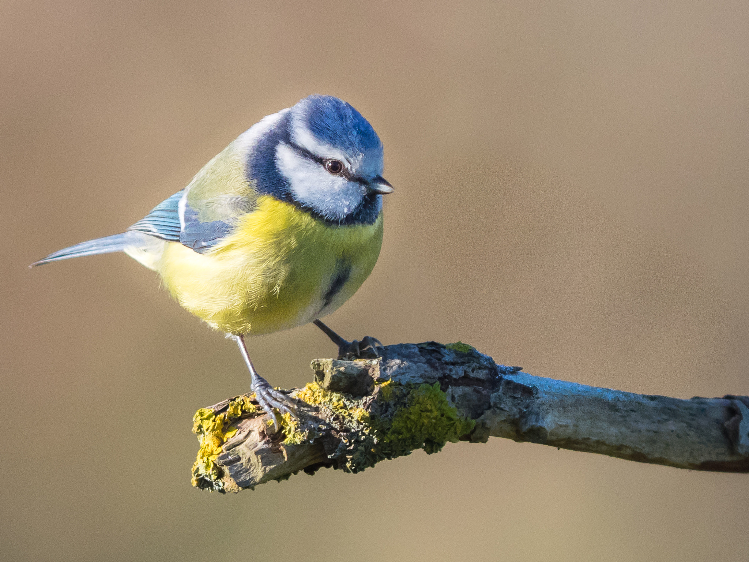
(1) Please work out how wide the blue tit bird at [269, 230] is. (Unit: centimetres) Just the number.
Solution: 6.1
